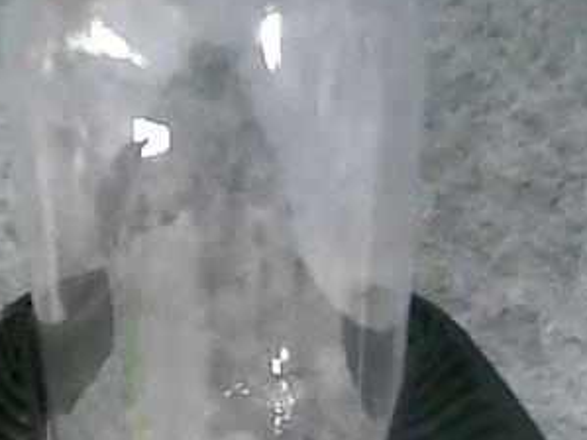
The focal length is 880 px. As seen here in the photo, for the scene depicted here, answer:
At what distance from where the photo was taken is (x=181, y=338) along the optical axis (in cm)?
12.1

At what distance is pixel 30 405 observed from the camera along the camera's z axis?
103mm

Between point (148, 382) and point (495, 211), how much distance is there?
0.174 ft

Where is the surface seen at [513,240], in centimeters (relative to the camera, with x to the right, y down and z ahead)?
(3.0, 0.3, 12.3)

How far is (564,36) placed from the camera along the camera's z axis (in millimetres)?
109

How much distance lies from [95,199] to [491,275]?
56mm

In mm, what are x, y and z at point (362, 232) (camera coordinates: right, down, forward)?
(9, 2, 116)

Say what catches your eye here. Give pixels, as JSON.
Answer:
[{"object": "clear uncapped bottle", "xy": [213, 142]}]

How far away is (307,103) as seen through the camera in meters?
0.105

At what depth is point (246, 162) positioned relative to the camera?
10.9 cm

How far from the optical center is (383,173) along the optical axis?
11.2 cm

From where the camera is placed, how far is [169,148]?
0.108 meters

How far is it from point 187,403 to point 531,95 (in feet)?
0.207

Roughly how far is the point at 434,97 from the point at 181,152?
0.033 meters

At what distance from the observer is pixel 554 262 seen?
124 millimetres
